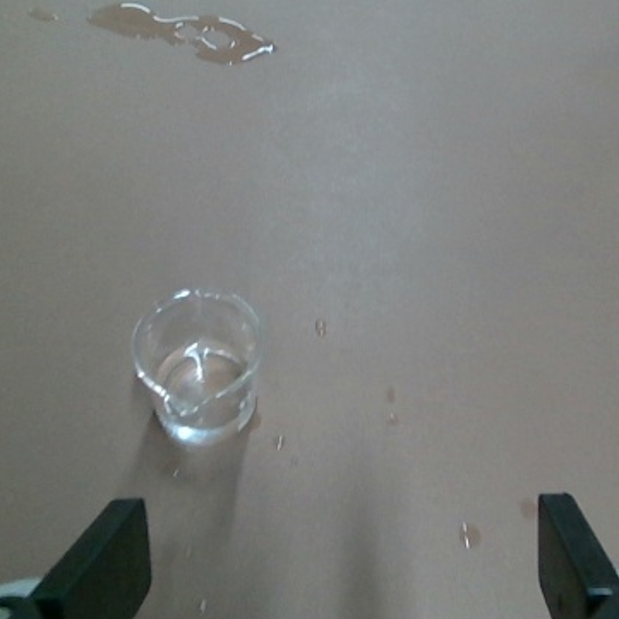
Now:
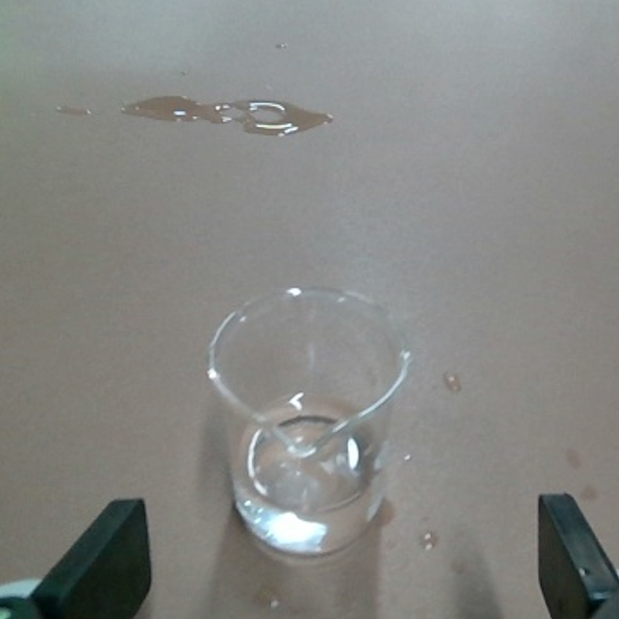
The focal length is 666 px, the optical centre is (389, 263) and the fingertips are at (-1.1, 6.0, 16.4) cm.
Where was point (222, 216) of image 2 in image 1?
[170, 156]
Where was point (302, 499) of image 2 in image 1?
[199, 416]
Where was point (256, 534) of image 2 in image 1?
[167, 432]
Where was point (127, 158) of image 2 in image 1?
[90, 81]
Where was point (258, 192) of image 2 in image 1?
[203, 132]
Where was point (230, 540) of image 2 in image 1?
[150, 434]
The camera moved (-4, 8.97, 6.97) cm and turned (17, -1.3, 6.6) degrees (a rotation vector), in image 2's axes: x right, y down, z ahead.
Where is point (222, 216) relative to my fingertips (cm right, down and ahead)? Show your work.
Same point in image 1: (170, 156)
Lens distortion: small
Corrected for the turn = (170, 156) rotated by (-17, 1.3, -6.6) degrees = (187, 380)
Parallax in y = 380 − 216 = 164 px
Pixels from centre = 380 − 263 = 117 px
Depth = (focal length × move down − pixels from centre × move ahead) / parallax = (666 × 8.97 − 117 × 6.97) / 164 = (5974.02 − 815.49) / 164 = 5158.53 / 164 = 31.5 cm
Right of the camera = (x − centre x) × depth / focal length = (222 − 389) × 31.5 / 666 = -7.9 cm
Down from the camera = (y − centre y) × depth / focal length = (216 − 263) × 31.5 / 666 = -2.2 cm
Offset = (right, down, depth) − fingertips = (-7.9, -2.2, 31.5) − (-1.1, 6.0, 16.4) = (-6.8, -8.2, 15.1) cm
Between the fingers? no
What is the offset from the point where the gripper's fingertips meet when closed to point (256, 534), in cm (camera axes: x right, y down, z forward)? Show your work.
Same point in image 1: (167, 432)
Lens distortion: small
Corrected for the turn = (167, 432) rotated by (-17, 1.3, -6.6) degrees = (190, 693)
Parallax in y = 693 − 534 = 159 px
Pixels from centre = 693 − 263 = 430 px
Depth = (focal length × move down − pixels from centre × move ahead) / parallax = (666 × 8.97 − 430 × 6.97) / 159 = (5974.02 − 2997.1) / 159 = 2976.92 / 159 = 18.7 cm
Right of the camera = (x − centre x) × depth / focal length = (256 − 389) × 18.7 / 666 = -3.7 cm
Down from the camera = (y − centre y) × depth / focal length = (534 − 263) × 18.7 / 666 = 7.6 cm
Offset = (right, down, depth) − fingertips = (-3.7, 7.6, 18.7) − (-1.1, 6.0, 16.4) = (-2.6, 1.6, 2.3) cm
Between the fingers? no
